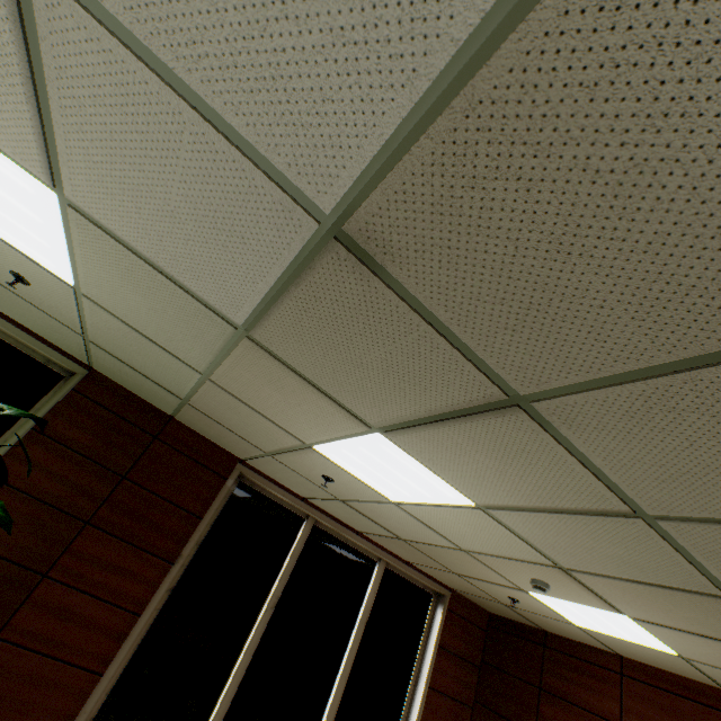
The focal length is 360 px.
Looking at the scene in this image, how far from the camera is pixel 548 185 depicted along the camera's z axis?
0.83 meters

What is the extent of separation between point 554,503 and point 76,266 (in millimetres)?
3160

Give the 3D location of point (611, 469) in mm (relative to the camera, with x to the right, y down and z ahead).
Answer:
(1095, 475, 1575)

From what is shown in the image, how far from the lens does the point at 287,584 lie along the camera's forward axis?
4688 mm

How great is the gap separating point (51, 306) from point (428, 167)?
11.2ft

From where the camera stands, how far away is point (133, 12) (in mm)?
902

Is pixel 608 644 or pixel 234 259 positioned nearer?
pixel 234 259

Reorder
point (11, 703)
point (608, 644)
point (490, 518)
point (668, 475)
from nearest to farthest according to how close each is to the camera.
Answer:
point (668, 475), point (490, 518), point (11, 703), point (608, 644)

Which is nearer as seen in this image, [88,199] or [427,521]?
[88,199]

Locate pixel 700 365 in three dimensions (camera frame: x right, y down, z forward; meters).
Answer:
(0.98, 0.01, 1.04)

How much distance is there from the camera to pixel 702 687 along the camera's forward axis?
3895mm

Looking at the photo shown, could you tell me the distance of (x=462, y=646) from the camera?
5.65 meters

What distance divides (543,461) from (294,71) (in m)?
1.81

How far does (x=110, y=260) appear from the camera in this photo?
194 cm

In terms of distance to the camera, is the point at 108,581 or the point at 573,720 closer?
the point at 108,581

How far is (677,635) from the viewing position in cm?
300

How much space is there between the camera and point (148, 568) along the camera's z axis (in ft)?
12.5

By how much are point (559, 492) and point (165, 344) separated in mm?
2671

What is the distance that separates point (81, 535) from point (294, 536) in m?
2.38

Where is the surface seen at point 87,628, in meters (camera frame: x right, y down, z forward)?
(-2.61, 2.56, 3.45)

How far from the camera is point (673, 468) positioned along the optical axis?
1405mm

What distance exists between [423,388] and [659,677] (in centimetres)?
537

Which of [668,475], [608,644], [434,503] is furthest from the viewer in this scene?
[608,644]
